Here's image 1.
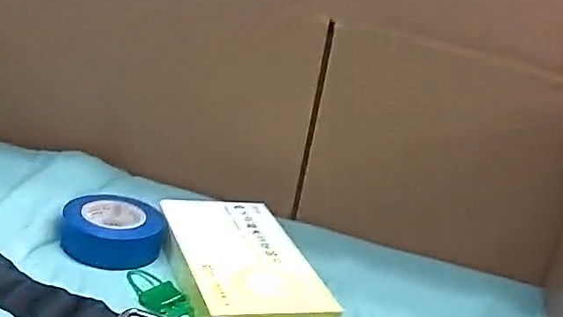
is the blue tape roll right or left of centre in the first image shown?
Left
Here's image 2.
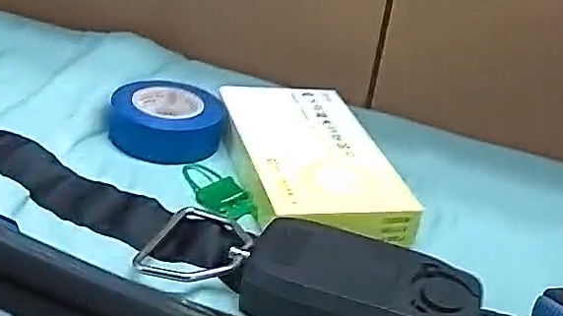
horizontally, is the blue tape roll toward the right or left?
Left
